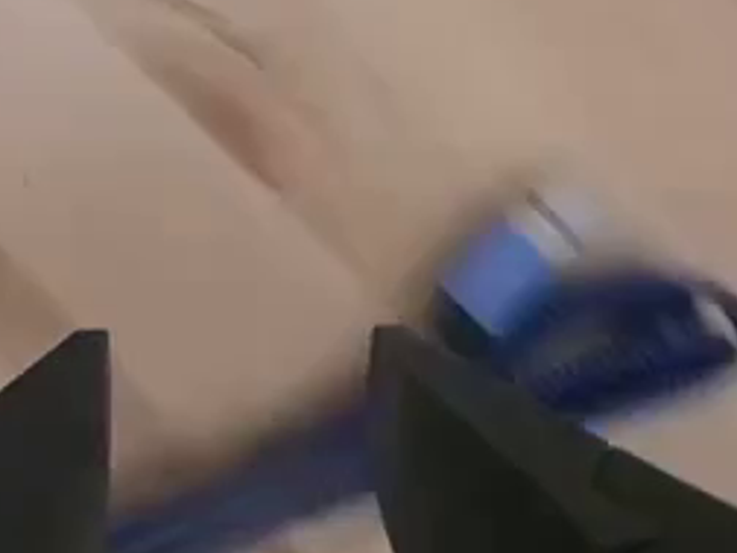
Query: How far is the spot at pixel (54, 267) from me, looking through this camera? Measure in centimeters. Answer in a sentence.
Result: In camera coordinates, the spot at pixel (54, 267) has a depth of 16cm.
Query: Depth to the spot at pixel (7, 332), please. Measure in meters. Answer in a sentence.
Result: The spot at pixel (7, 332) lies at roughly 0.16m from the camera.
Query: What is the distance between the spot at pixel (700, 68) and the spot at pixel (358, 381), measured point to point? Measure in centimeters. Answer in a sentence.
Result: The distance from the spot at pixel (700, 68) to the spot at pixel (358, 381) is 8cm.
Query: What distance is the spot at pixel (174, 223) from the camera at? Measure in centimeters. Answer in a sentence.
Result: Measured from the camera, the spot at pixel (174, 223) is 17cm away.
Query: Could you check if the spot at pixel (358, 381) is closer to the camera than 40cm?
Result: Yes.
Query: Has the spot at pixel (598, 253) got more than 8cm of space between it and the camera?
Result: Yes.
